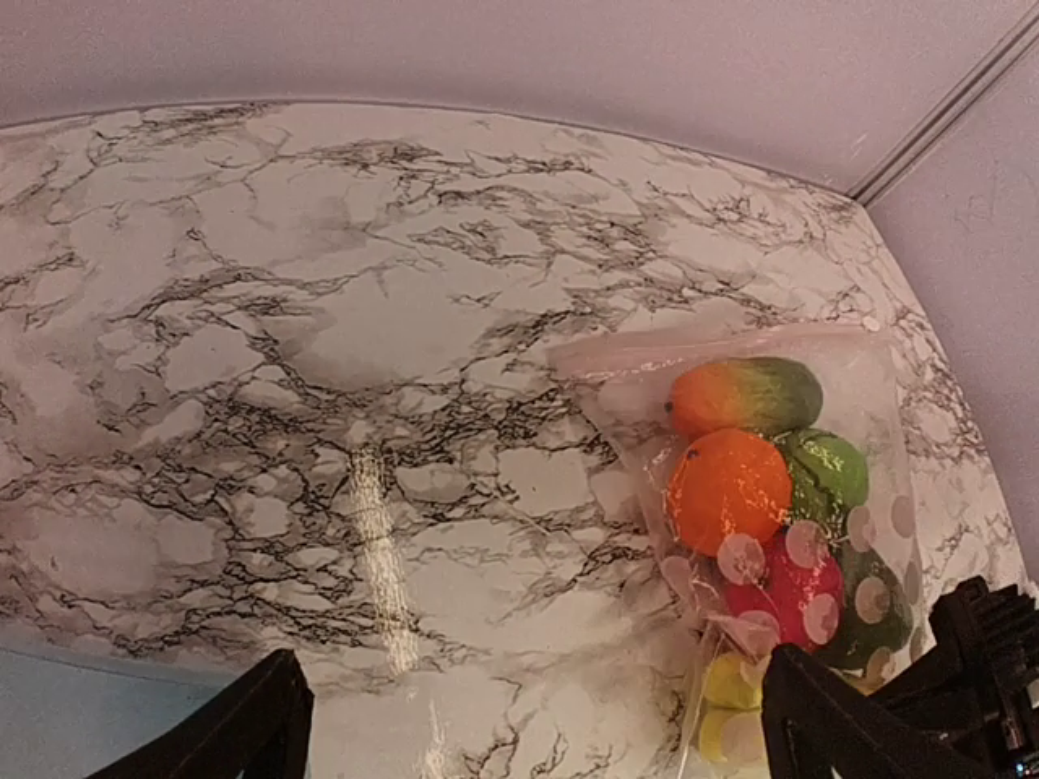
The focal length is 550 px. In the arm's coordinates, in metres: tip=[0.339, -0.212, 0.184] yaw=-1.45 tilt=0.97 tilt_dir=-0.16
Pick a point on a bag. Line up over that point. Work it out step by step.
Bag: at (758, 442)
Spot straight below the gripper: (403, 670)
Error right in the image ≈ 0.173 m
Error up in the image ≈ 0.113 m
Image right, in the arm's axes = (cos(yaw), sin(yaw)) = (cos(-1.45), sin(-1.45)) = (0.121, -0.993)
Image up, in the arm's axes = (-sin(yaw), cos(yaw)) = (0.993, 0.121)
Move = error right × image right + error up × image up = 0.173 × (0.121, -0.993) + 0.113 × (0.993, 0.121) = (0.133, -0.158) m
Goal = tip + move = (0.339, -0.212) + (0.133, -0.158) = (0.472, -0.370) m
Distance to move = √(0.133² + (-0.158)²) = 0.207 m
Lined up before the move (within 0.02 m)? 0.207 ≥ 0.02, so no
